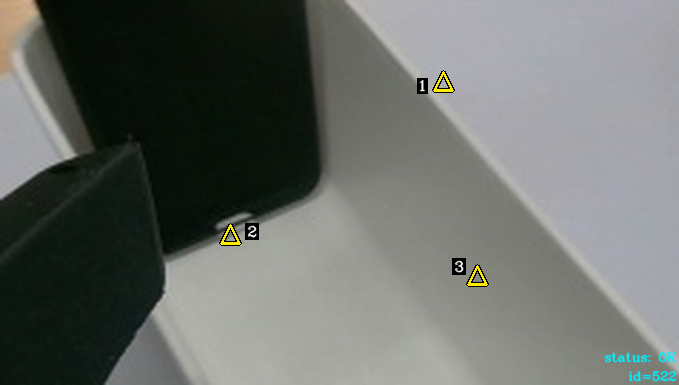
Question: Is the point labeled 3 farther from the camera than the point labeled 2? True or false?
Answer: false

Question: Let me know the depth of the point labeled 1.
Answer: about 32.1 cm

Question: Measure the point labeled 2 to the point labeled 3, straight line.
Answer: about 10.8 cm

